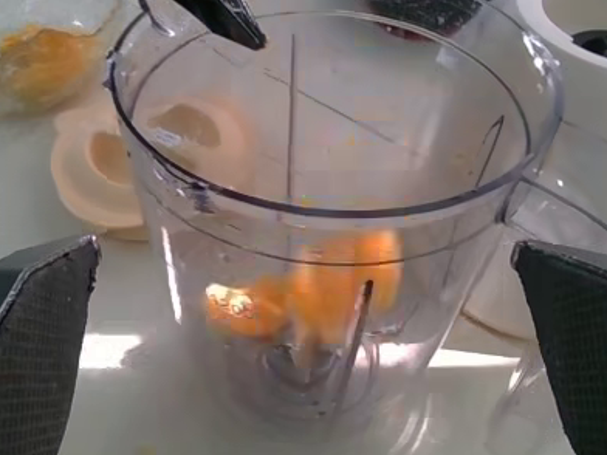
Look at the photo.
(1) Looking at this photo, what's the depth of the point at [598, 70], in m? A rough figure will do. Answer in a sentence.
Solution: The camera sees the point at [598, 70] at a depth of 0.23 meters.
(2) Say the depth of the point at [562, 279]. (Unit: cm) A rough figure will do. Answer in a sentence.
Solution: Seen from the camera, the point at [562, 279] lies at a depth of 9 centimeters.
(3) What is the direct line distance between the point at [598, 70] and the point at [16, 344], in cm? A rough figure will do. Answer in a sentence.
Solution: Going straight from the point at [598, 70] to the point at [16, 344] covers 23 centimeters.
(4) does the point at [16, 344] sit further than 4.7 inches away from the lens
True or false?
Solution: False
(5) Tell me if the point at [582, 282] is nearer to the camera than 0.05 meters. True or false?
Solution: False
